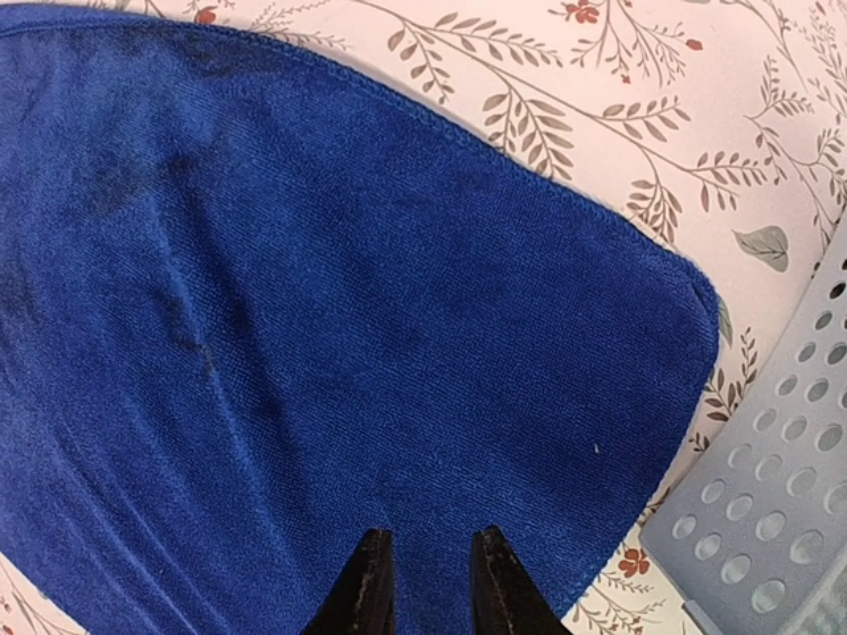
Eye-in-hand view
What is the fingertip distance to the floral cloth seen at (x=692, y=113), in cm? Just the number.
17.2
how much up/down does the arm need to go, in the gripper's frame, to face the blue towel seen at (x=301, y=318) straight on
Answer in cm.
2.7 up
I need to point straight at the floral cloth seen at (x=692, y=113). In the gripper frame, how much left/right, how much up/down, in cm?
10.2 right and 9.8 up
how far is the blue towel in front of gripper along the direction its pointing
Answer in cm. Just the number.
6.3
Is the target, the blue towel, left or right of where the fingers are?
left
